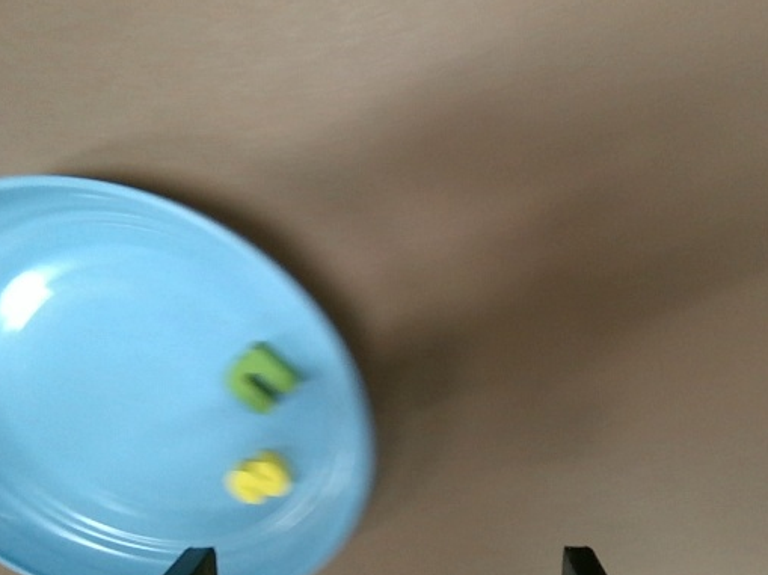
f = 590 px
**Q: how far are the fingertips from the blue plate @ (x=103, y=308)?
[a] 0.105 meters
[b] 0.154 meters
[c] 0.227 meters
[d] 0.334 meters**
b

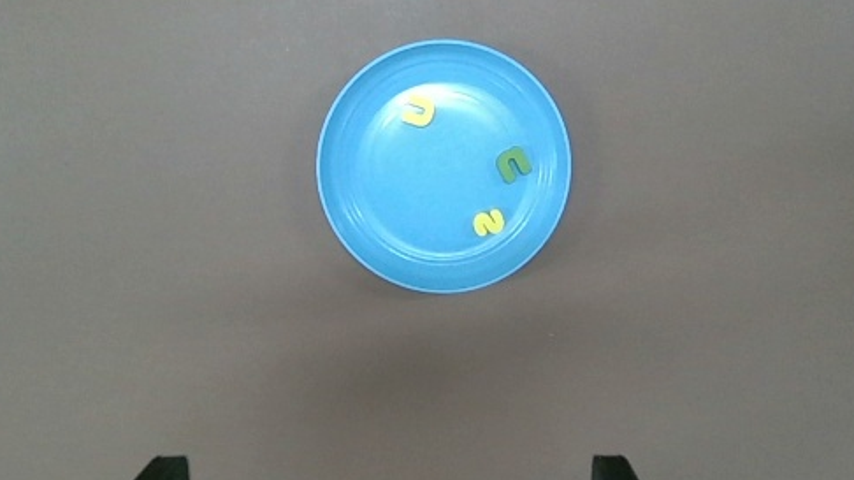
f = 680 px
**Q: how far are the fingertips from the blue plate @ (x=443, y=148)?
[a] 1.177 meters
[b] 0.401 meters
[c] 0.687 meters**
b

